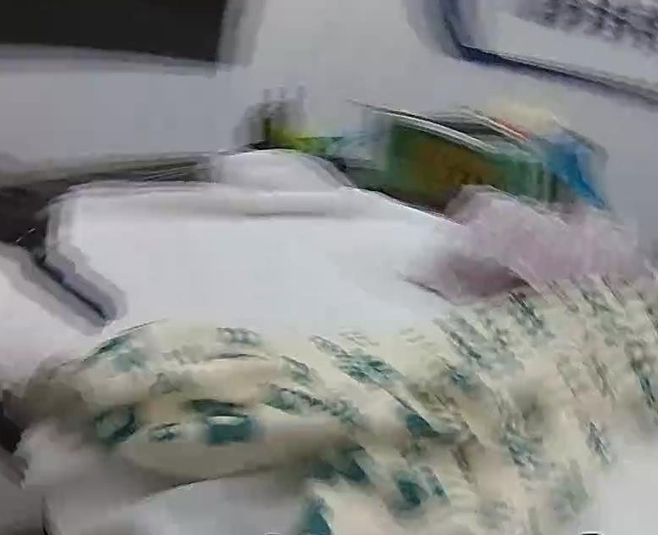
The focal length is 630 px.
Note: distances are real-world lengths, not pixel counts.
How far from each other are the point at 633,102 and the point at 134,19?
7.001 ft

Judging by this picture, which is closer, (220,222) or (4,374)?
(4,374)

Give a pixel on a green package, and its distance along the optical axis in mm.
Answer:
(458, 156), 928 mm

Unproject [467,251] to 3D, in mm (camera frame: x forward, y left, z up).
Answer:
(514, -113, 14)

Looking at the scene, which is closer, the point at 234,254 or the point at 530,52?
the point at 234,254

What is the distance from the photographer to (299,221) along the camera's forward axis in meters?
0.741

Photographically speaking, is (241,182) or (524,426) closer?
(524,426)

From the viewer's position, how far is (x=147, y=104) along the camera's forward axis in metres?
2.569

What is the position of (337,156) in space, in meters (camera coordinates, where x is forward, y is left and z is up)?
(1.103, -0.011, 0.196)

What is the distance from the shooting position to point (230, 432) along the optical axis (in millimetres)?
208

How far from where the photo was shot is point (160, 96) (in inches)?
102.89

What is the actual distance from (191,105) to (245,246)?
2.351 m

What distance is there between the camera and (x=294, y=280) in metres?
0.522

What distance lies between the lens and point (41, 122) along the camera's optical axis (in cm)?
216.9

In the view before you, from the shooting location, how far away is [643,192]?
2552mm

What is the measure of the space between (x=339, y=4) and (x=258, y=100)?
0.682 m

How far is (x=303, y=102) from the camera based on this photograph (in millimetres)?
3287

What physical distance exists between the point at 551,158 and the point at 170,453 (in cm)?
88.4
